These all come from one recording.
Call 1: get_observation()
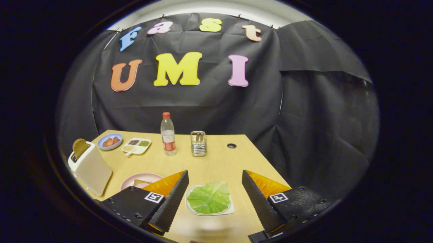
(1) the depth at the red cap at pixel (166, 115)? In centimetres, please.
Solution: 41.1cm
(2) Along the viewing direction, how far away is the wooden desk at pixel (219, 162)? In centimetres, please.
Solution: 47.7cm
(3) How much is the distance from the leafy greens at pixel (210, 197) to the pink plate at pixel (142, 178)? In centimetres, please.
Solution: 25.0cm
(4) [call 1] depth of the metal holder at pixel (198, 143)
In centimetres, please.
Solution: 49.2cm
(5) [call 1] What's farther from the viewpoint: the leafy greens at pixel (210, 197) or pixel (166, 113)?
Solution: pixel (166, 113)
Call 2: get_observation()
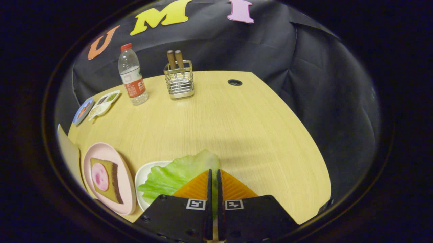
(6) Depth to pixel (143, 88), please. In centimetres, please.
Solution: 25.3cm
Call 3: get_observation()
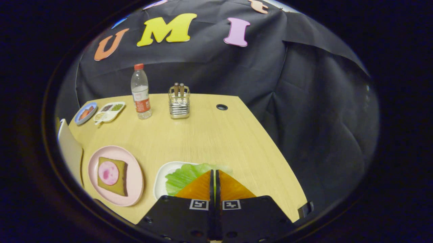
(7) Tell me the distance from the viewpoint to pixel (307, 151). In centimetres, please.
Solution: 54.4cm
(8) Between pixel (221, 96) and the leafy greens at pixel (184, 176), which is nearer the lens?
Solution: the leafy greens at pixel (184, 176)
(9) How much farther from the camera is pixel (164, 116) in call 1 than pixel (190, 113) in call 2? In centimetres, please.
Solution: 14.2cm
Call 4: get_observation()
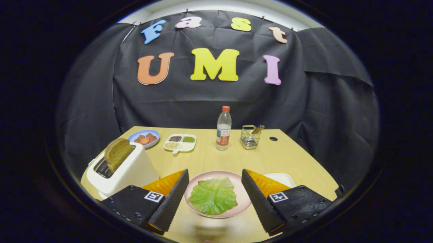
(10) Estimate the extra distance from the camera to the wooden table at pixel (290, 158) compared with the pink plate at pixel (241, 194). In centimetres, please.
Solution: 17.9cm
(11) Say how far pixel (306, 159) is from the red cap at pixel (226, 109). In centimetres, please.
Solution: 52.3cm
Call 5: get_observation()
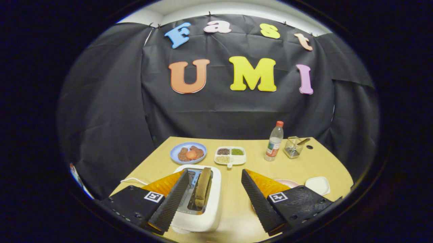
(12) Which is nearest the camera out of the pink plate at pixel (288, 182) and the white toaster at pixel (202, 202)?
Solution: the white toaster
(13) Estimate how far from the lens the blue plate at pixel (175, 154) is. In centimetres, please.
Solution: 53.6cm
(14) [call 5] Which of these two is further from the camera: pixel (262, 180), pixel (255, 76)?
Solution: pixel (255, 76)
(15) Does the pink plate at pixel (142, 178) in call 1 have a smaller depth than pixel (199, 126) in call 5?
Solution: yes
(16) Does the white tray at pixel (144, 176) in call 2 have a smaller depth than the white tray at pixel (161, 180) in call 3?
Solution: yes
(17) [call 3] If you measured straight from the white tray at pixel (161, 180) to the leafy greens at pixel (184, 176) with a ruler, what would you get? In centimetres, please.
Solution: 6.1cm
